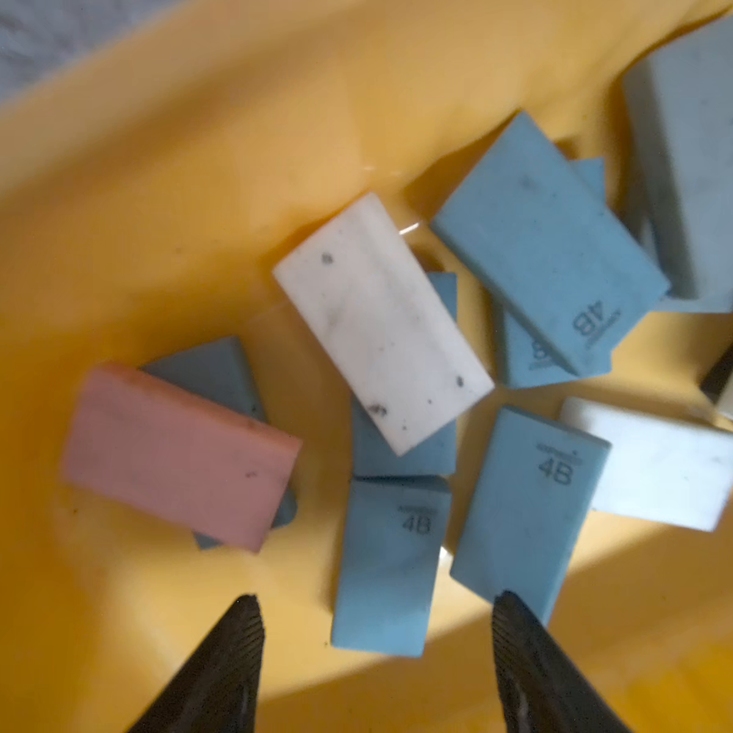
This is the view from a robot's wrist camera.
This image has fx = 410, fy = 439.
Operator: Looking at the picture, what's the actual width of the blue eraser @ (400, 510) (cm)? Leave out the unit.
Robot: 2.4
